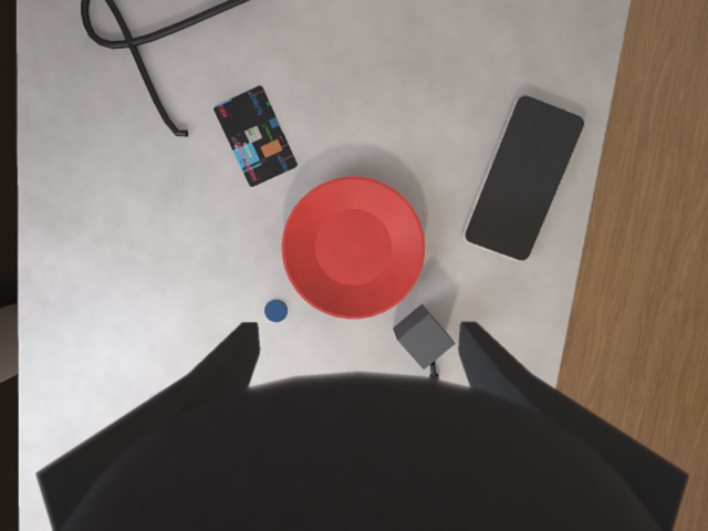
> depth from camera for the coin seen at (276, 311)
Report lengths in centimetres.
about 44.3 cm
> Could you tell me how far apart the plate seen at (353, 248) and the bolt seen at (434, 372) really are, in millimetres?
about 160 mm
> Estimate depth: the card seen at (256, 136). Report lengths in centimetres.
about 41.8 cm
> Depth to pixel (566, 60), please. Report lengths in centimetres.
about 41.3 cm
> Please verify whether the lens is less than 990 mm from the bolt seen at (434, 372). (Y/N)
Y
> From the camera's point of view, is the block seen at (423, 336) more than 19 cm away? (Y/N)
Y
